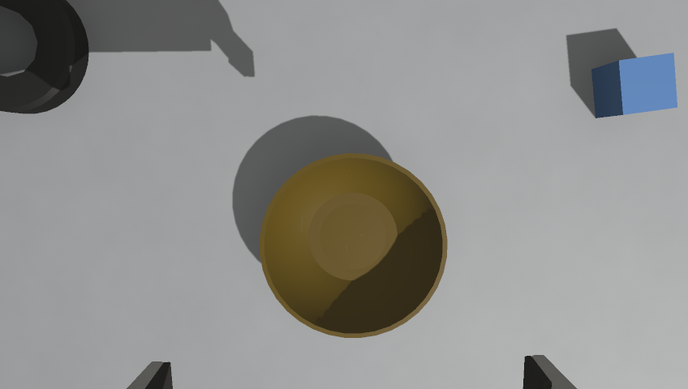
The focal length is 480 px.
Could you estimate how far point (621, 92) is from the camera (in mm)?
298

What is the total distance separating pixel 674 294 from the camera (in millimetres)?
344

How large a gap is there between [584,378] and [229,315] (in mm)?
265

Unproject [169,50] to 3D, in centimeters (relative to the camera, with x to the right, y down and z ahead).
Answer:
(-12.1, -10.0, 33.2)

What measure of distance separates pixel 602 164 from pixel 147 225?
1.071ft

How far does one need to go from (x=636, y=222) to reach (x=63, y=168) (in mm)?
410

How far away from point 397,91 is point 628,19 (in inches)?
6.44

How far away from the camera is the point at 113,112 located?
0.336 metres

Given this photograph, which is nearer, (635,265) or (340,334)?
(340,334)

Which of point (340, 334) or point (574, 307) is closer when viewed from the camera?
point (340, 334)

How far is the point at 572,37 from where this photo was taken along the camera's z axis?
32.8cm

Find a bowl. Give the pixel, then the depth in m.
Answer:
(353,245), 0.339 m

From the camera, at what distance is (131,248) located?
1.135ft

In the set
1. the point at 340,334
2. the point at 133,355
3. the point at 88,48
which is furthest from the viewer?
the point at 133,355

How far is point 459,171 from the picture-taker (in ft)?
1.107

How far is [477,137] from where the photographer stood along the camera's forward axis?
33.5cm

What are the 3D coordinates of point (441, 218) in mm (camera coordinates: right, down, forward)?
(62, 15, 301)

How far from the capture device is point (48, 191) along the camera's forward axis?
0.343 metres

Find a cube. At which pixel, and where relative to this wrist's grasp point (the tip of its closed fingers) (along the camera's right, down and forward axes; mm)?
[634,86], offset (180, -126, 147)
